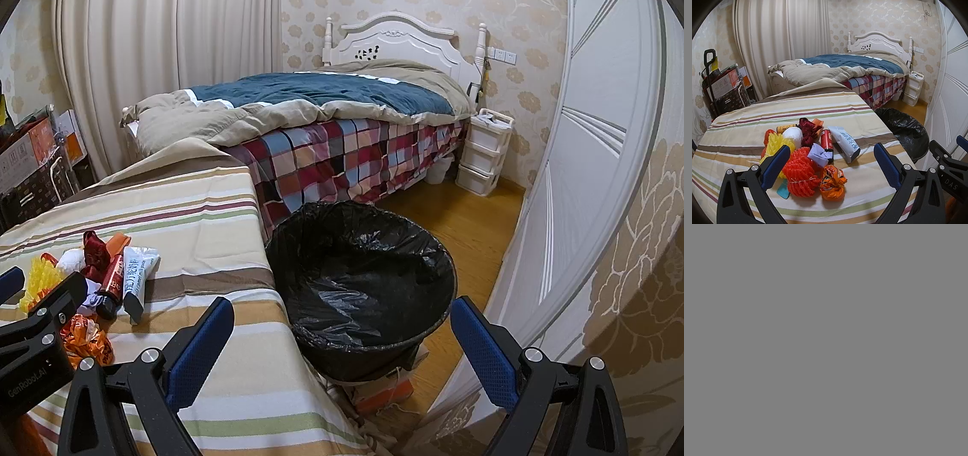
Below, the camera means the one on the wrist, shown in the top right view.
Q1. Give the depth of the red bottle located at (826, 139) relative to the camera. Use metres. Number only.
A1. 0.201

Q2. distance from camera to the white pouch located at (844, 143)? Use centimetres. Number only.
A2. 18.6

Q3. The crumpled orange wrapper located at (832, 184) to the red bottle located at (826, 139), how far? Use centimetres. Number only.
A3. 9.3

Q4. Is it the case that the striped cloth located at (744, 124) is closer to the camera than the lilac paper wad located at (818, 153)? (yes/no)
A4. no

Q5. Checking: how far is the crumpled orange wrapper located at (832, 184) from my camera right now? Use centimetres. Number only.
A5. 12.0

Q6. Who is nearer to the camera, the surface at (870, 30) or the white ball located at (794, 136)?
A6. white ball located at (794, 136)

